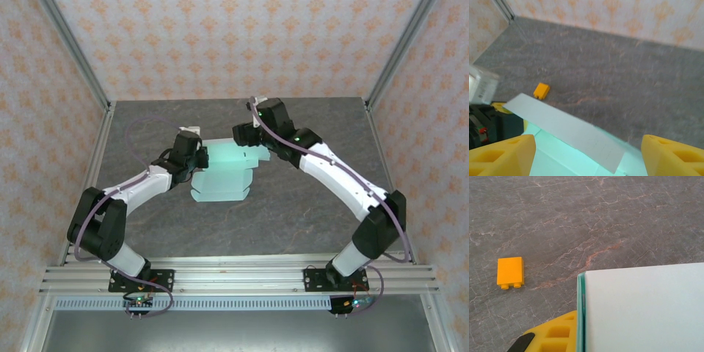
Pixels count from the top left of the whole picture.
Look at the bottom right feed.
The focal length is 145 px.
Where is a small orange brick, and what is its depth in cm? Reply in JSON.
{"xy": [510, 272], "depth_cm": 19.8}
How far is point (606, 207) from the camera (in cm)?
29.7
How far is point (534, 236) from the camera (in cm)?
24.3
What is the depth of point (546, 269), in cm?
22.4
